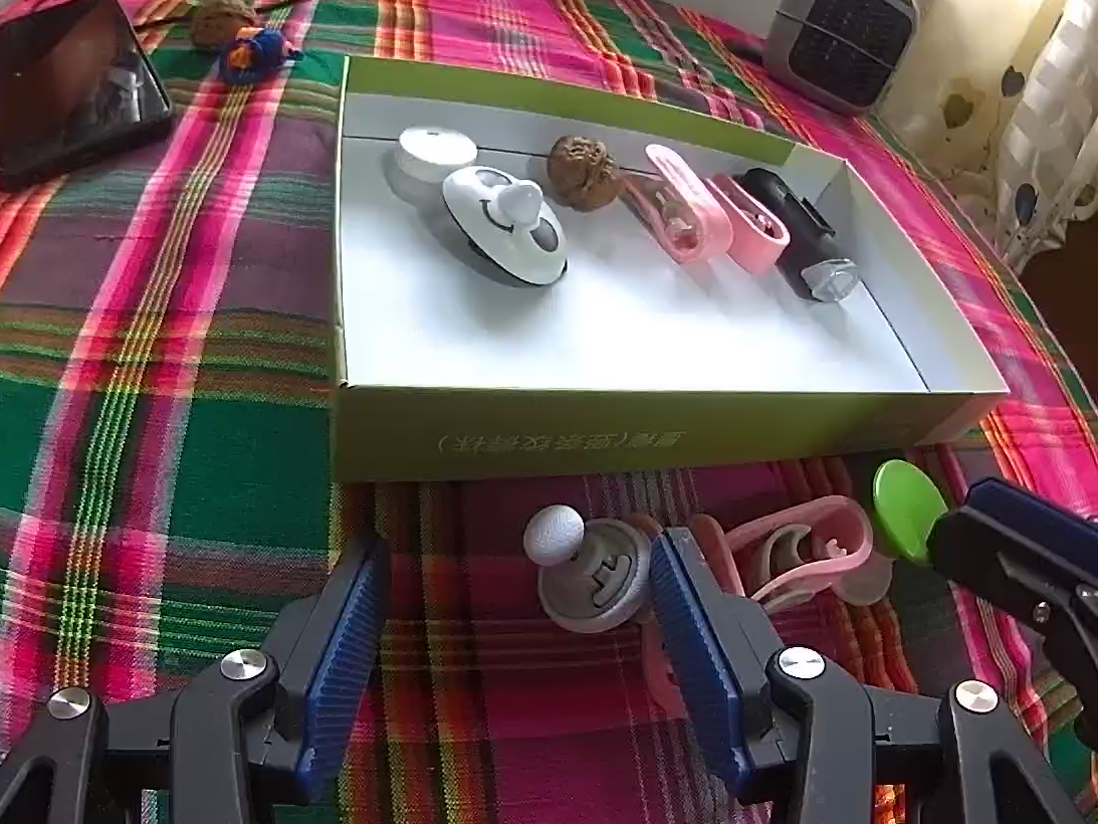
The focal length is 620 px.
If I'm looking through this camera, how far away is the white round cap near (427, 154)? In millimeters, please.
186 millimeters.

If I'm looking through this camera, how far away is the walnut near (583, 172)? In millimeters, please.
207 millimeters.

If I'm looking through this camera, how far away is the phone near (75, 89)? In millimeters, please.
181 millimeters.

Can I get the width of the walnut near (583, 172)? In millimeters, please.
25 millimeters.

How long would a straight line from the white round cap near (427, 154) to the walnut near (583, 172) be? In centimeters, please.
5.6 centimeters.

